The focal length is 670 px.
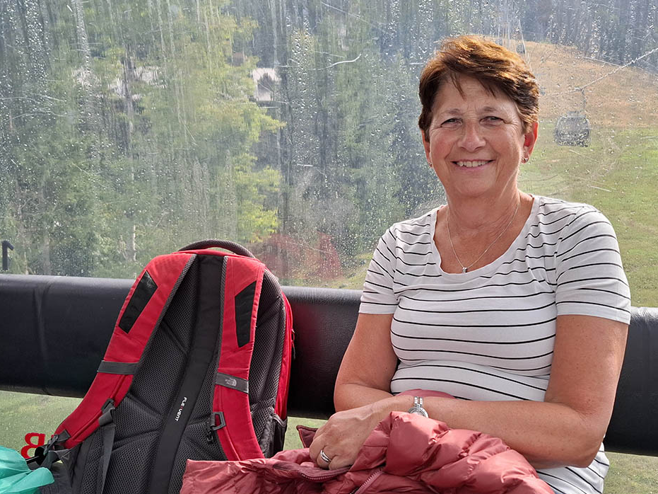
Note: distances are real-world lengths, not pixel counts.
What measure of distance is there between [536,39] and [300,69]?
0.77 meters

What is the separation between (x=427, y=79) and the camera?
57.4 inches

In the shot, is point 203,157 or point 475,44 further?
point 203,157

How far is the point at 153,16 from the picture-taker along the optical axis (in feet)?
7.81

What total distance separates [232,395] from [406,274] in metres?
0.52

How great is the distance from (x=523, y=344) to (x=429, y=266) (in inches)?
11.6

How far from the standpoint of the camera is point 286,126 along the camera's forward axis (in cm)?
230

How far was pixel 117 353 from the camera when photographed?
173 cm

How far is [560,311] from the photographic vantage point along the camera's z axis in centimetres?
123

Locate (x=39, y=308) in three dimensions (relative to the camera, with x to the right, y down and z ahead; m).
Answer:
(-0.92, 0.19, 2.16)

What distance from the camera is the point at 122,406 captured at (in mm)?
1700

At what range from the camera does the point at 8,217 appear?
8.77 feet

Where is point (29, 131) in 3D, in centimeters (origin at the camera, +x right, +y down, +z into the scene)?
(-114, -44, 260)

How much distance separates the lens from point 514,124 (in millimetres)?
1380

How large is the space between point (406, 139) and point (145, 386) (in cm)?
111

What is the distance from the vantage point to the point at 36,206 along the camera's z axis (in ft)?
8.67

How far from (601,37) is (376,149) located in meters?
0.76

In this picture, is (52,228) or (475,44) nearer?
(475,44)

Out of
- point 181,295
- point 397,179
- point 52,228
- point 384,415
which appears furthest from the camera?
point 52,228

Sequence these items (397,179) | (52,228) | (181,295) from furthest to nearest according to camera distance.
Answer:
(52,228) > (397,179) > (181,295)

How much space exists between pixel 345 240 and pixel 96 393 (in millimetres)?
957

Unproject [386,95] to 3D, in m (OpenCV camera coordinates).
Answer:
(0.19, -0.50, 2.19)

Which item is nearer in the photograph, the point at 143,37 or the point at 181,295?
the point at 181,295
